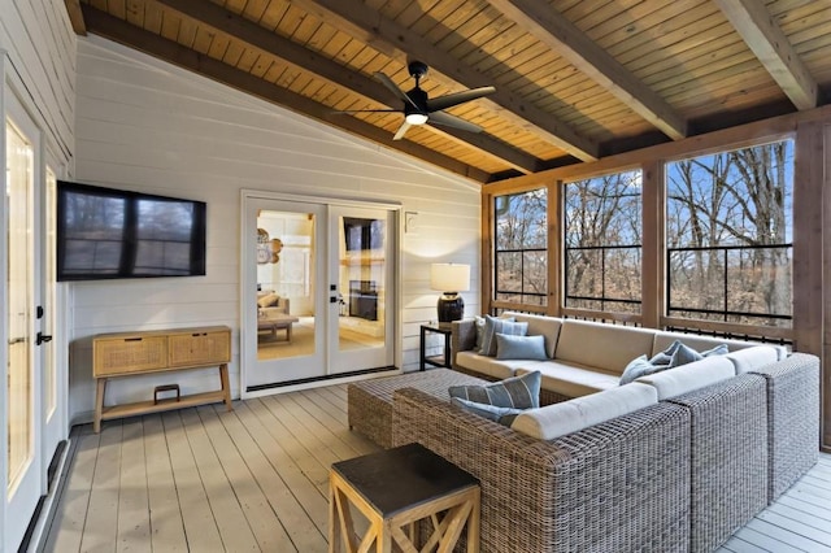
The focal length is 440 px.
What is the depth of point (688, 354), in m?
2.789
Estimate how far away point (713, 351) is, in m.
2.974
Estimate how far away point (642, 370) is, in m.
2.771
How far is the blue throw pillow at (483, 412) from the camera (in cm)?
190.9
